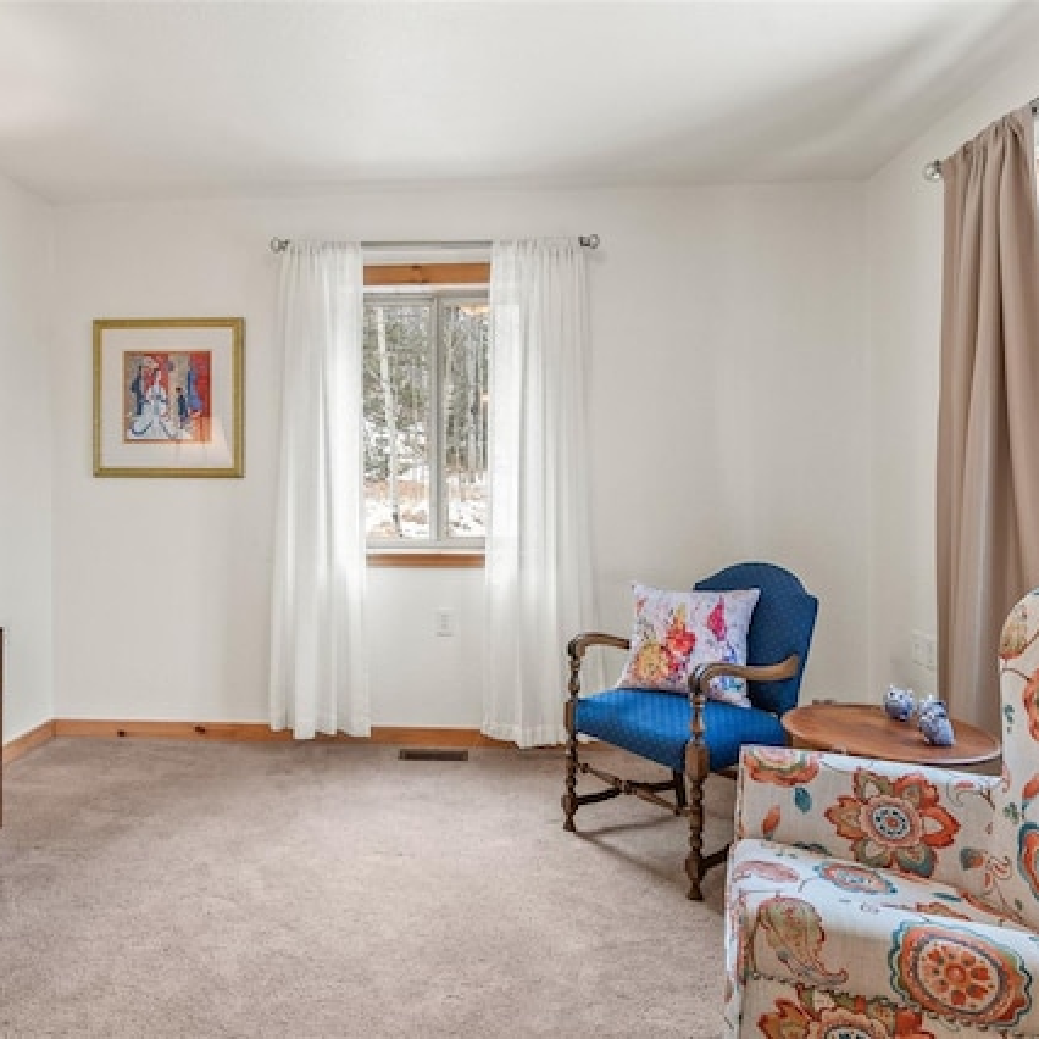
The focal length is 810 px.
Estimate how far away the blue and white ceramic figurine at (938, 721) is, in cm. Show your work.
Edge pixels: (930, 696), (949, 748)
Real span ≈ 14.1 cm
Span in pixels = √((949 - 930)² + (748 - 696)²) = 55 px
Depth = focal length · real span / span in pixels = 810 · 14.1 / 55 = 207.7 cm
